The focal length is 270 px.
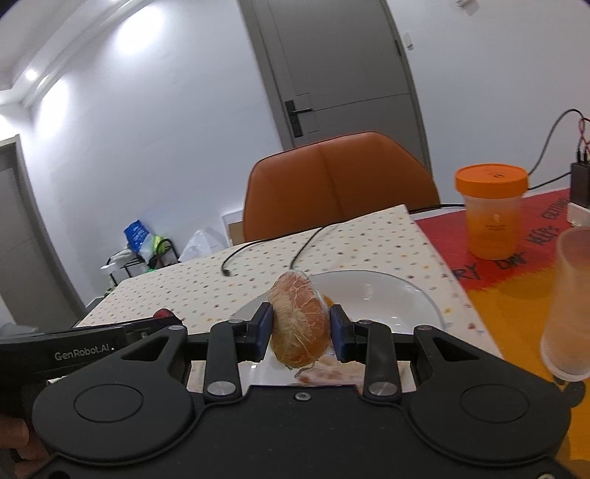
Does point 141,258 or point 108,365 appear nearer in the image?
point 108,365

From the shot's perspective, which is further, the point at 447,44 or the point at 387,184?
the point at 447,44

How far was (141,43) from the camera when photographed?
131.3 centimetres

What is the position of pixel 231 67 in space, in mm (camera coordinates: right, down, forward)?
(-448, -1093, 1416)

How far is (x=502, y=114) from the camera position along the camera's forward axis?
0.69 m

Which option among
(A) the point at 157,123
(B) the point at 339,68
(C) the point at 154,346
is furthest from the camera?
(A) the point at 157,123

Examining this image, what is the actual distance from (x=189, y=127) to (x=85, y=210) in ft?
4.23

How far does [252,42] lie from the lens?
1.34 metres

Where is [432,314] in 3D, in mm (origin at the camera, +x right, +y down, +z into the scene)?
(105, 57, 202)

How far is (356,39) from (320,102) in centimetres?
48.2

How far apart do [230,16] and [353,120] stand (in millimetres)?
1078

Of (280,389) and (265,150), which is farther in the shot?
(265,150)

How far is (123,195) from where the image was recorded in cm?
178.4

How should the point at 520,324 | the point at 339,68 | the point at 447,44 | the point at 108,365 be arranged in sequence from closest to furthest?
the point at 108,365, the point at 520,324, the point at 447,44, the point at 339,68

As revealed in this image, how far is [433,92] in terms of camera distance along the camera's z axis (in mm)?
1185

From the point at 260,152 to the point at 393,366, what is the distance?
1.71 meters

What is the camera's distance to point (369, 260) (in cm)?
38.0

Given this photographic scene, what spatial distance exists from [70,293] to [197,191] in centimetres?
186.3

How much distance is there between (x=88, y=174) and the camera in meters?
1.72

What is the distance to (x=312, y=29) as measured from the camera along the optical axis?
4.240ft

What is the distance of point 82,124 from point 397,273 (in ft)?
8.21

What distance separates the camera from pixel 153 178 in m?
1.73

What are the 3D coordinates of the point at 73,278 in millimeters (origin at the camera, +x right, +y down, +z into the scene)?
(-2334, 350, 2053)
